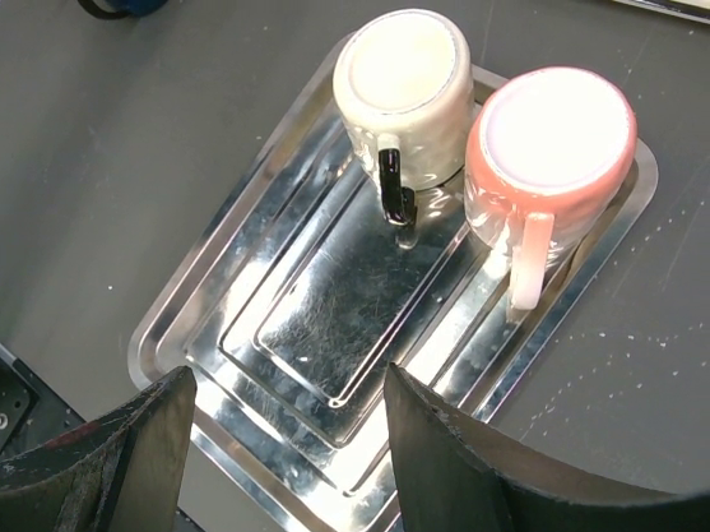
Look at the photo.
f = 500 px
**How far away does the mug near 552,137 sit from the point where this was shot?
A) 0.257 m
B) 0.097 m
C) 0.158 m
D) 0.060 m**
A

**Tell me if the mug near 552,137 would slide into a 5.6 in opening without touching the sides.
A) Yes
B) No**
A

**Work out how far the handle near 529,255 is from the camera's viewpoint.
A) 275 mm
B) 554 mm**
A

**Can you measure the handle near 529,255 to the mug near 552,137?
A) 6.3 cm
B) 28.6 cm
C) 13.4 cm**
A

